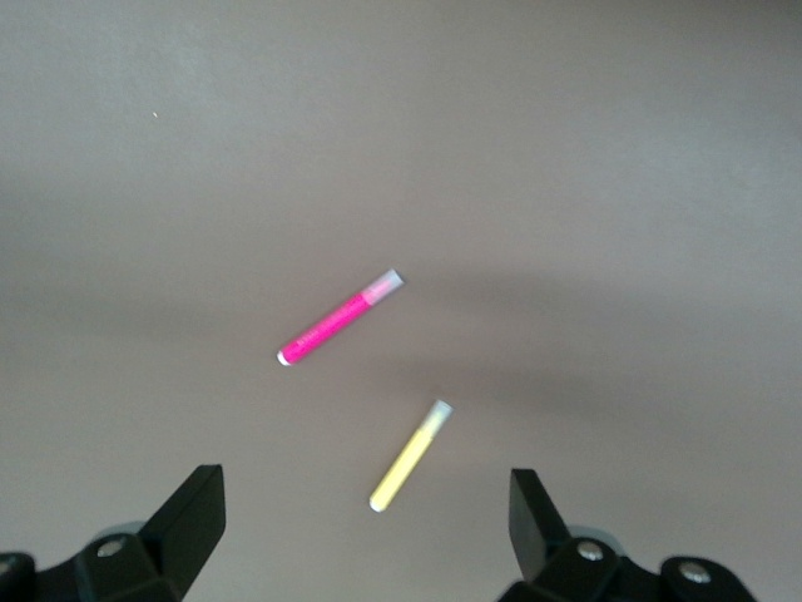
Would a 40 cm advance of the TCP along its approach vector fall short of the magenta pen at (340, 319)?
Options: Yes | No
No
Estimate the distance from the camera to the yellow pen at (409, 454).
Options: 83 cm | 48 cm
48 cm
Is the magenta pen at (340, 319) rightward of where the gripper currently is?
Options: No | Yes
No
how far sideways is the yellow pen at (409, 454) from the tool tip
(Unit: cm) A rough figure will do.
Right: 2 cm
